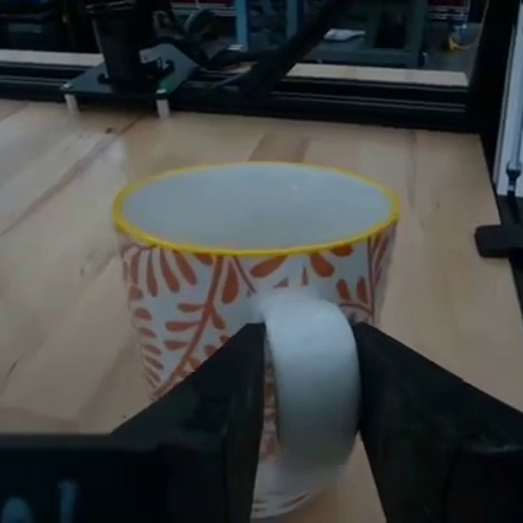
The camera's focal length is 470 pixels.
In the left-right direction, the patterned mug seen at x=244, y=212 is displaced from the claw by 2.0 cm to the left.
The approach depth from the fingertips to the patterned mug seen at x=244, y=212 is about 7.5 cm.
